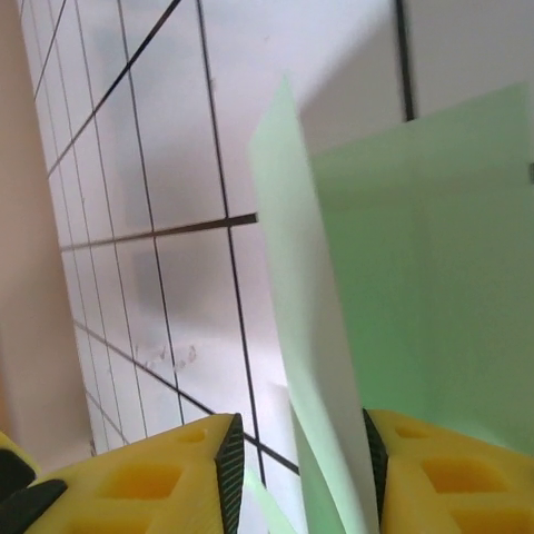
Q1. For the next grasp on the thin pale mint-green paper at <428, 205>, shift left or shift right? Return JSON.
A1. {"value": "right"}

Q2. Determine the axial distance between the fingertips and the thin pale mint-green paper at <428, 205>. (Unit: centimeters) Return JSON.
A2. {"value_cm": 3.2}

